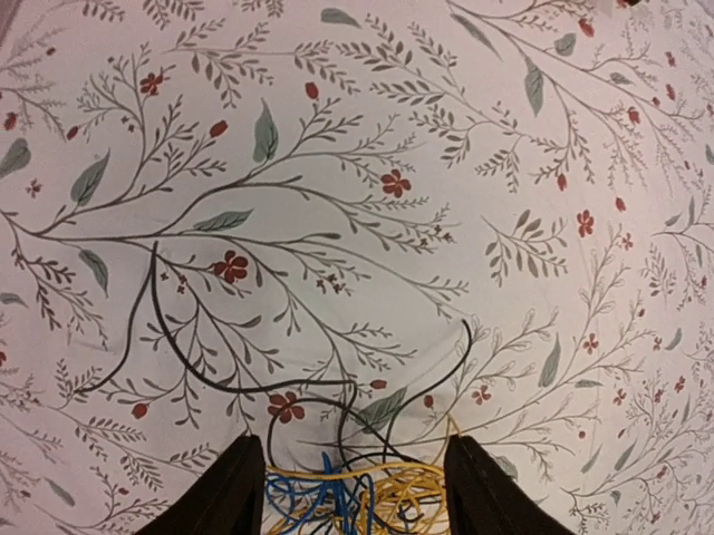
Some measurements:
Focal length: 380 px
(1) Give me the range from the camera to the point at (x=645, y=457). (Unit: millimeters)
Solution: Maybe 236 millimeters.
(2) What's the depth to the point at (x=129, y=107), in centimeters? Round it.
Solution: About 16 centimeters from the camera.
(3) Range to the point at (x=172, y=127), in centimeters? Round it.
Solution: Its depth is about 17 centimeters.
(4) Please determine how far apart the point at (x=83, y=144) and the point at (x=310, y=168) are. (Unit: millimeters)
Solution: approx 125 millimeters
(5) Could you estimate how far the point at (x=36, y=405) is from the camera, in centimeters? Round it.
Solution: About 16 centimeters.
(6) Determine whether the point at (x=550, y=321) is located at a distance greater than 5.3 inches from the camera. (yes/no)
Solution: Yes.
